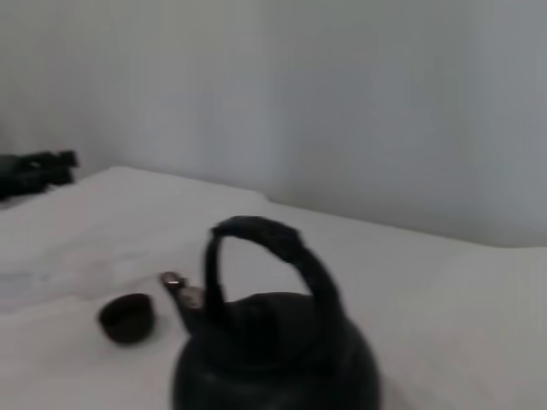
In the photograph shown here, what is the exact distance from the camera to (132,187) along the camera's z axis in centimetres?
92.1

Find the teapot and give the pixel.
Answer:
(275, 354)

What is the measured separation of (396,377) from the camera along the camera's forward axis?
40.0cm

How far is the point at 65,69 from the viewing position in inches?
41.75

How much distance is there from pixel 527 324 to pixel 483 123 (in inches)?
8.38

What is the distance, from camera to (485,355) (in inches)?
16.14

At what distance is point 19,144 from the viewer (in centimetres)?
140.2

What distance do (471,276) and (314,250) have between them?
0.175 meters

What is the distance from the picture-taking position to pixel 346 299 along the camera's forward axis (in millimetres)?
508

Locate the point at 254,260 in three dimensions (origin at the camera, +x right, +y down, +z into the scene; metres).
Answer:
(-0.029, 0.063, 0.600)

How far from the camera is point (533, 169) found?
1.739 ft

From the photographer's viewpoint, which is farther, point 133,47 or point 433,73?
point 133,47

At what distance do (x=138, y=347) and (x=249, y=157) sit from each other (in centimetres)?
39.6

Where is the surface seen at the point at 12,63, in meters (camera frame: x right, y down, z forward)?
(-0.619, -0.331, 1.211)

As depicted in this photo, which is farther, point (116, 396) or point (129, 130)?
point (129, 130)

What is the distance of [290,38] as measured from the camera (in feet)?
2.155

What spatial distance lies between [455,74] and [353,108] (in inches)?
5.33

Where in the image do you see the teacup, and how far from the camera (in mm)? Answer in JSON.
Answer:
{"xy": [126, 319], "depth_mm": 488}
